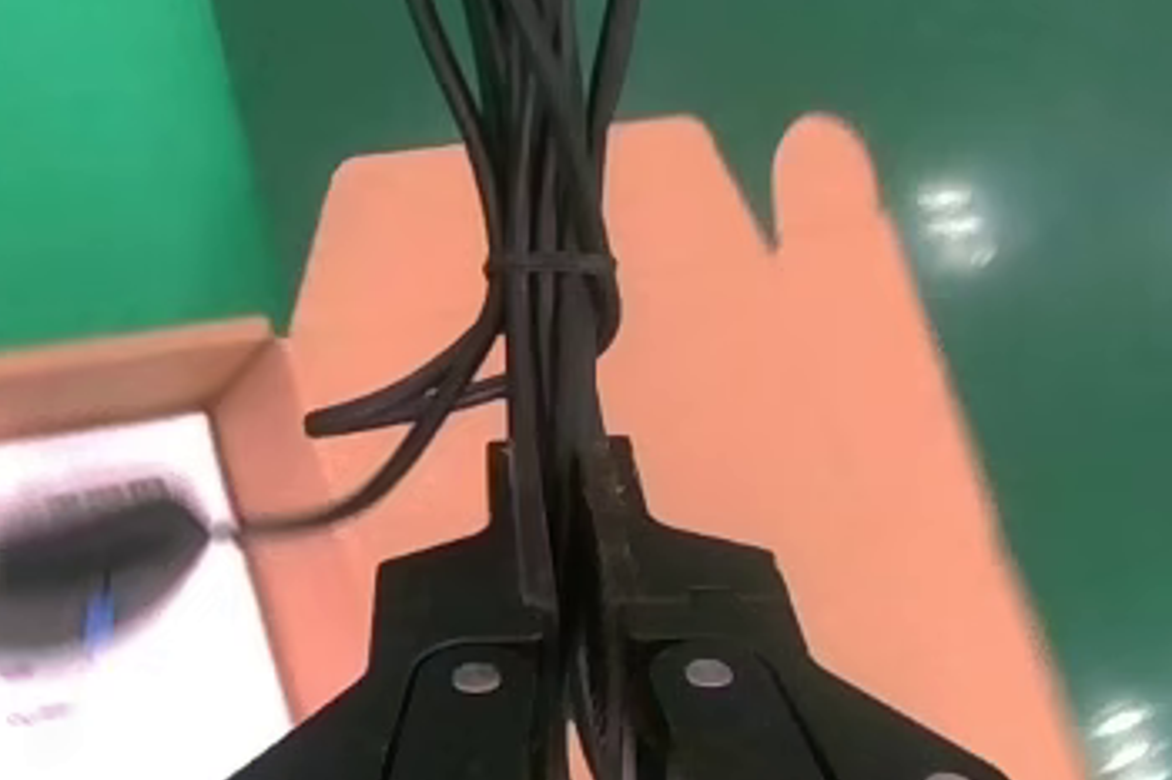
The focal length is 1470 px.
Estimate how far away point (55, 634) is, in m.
0.37
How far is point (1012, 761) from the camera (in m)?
0.45
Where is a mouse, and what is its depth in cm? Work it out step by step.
Location: (41, 577)
Edge pixels: (50, 497), (85, 653)
Size in the image = sqrt((85 - 50)^2 + (653 - 497)^2) = 160 px
Actual size: about 4.2 cm
Distance = focal length * actual size / size in the image = 1470 * 4.2 / 160 = 38.6 cm
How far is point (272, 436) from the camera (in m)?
0.39
